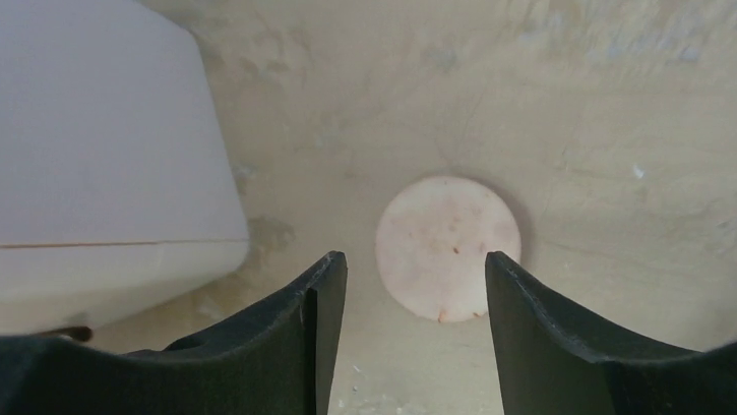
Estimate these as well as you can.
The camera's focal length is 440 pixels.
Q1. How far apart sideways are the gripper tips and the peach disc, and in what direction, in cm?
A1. 1.8 centimeters right

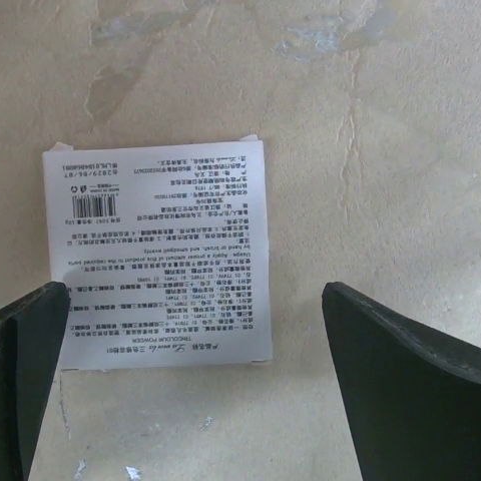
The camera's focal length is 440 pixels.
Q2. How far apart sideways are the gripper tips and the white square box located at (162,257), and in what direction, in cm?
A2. 1.3 centimeters left

